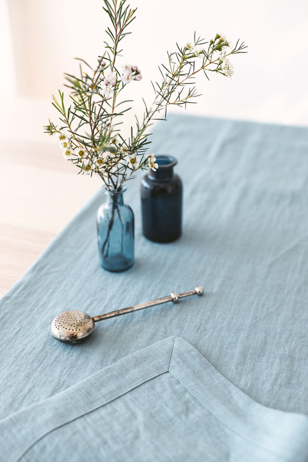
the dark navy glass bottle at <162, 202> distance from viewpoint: 73.3 centimetres
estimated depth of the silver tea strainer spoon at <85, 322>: 63.2 centimetres
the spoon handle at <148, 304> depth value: 66.3 centimetres
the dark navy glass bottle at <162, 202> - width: 4.1 centimetres
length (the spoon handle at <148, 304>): 10.6 centimetres
